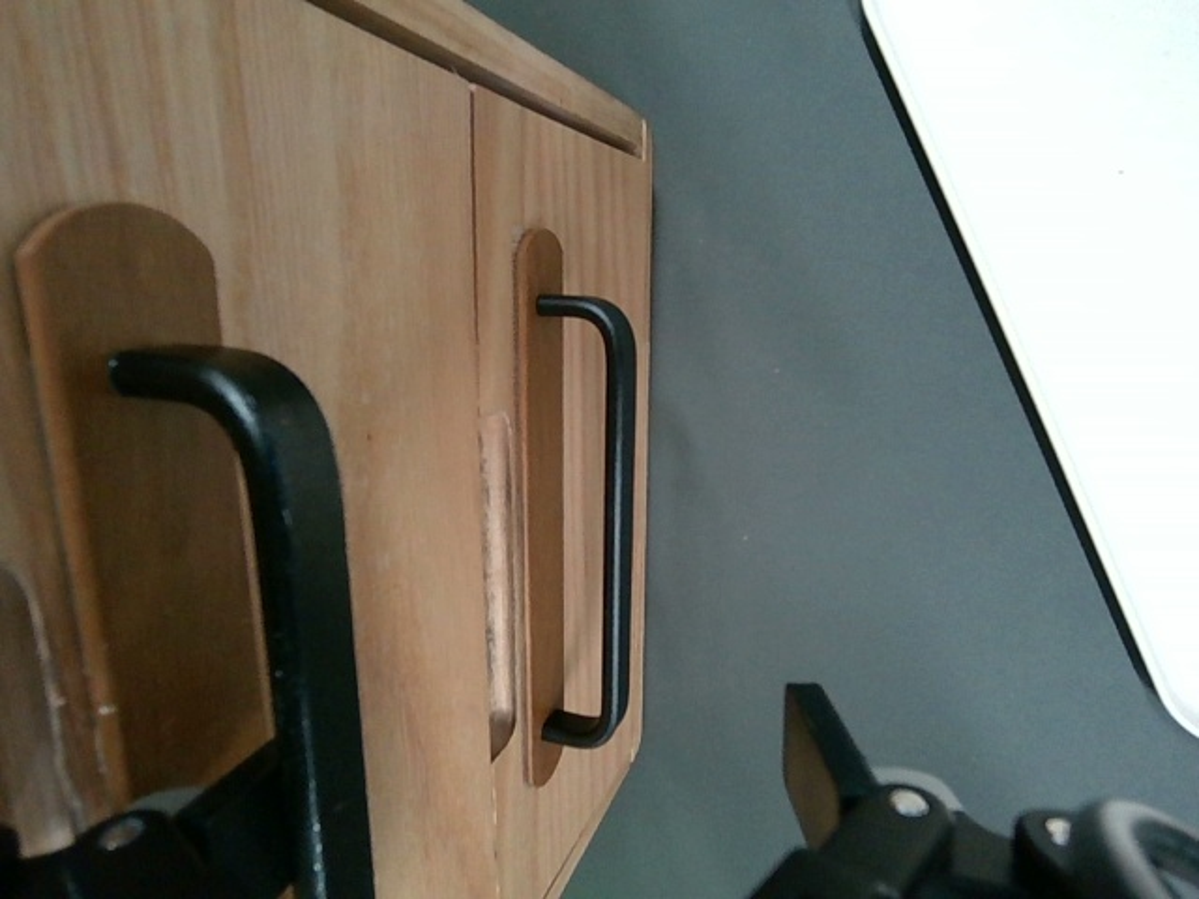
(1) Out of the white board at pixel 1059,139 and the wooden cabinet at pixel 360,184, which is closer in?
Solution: The wooden cabinet
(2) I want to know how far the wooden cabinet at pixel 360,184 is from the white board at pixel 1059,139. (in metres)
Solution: Approximately 0.277 meters
